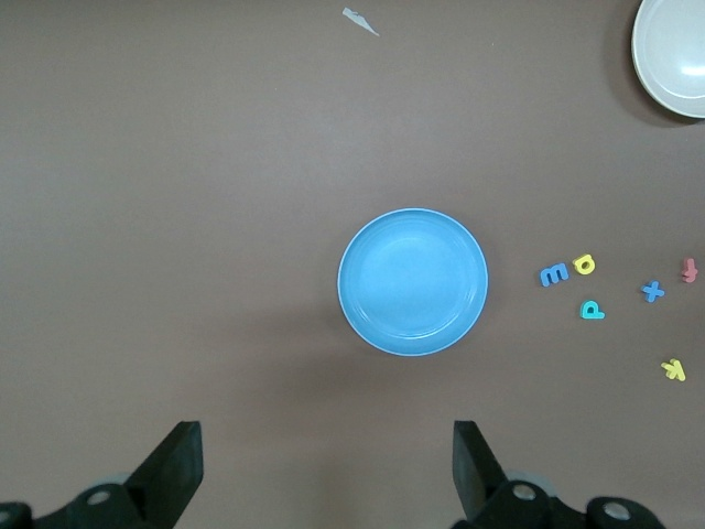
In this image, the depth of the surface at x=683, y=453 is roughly 619 mm.
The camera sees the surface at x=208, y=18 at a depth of 537 mm.
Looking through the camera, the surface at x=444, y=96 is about 552 mm away.
